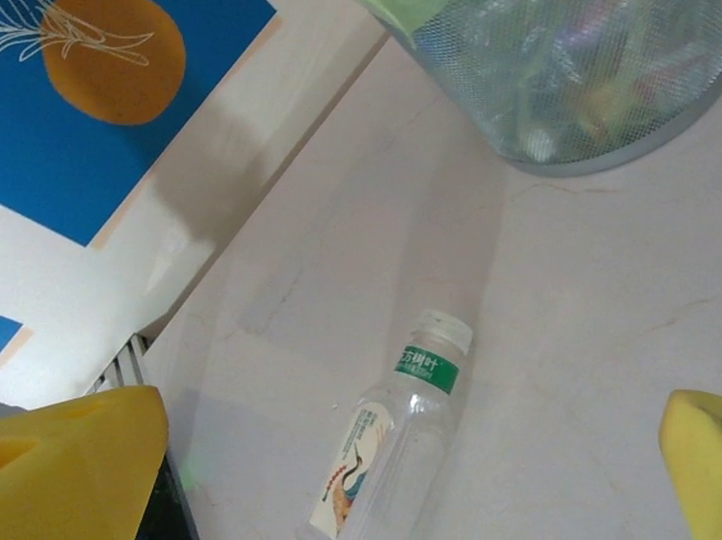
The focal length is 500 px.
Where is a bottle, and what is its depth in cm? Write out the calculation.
Position in the image: (399, 437)
Opposite edges: (351, 416), (443, 459)
Size in the image = √((443 - 351)² + (459 - 416)²) = 102 px
Real size ≈ 6.7 cm
Distance = focal length · real size / size in the image = 500 · 6.7 / 102 = 32.8 cm
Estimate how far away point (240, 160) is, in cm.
73.9
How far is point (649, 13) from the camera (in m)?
0.28
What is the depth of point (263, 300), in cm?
56.7
